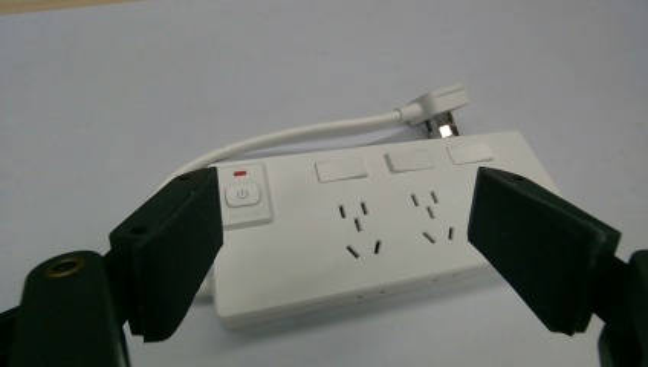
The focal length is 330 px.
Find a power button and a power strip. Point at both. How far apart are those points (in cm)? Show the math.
Power button: pixel (242, 193), depth ≈ 17.9 cm
Power strip: pixel (344, 219), depth ≈ 18.0 cm
Difference across the image ≈ 5.7 cm
Depth difference = 18.0 - 17.9 = 0.1 cm
Total distance = √(difference across the image² + depth difference²) = √(5.7² + 0.1²) = 5.7 cm
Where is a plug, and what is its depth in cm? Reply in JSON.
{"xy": [443, 100], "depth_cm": 22.3}
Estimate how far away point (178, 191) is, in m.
0.087
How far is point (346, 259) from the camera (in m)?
0.170
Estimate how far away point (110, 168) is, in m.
0.208
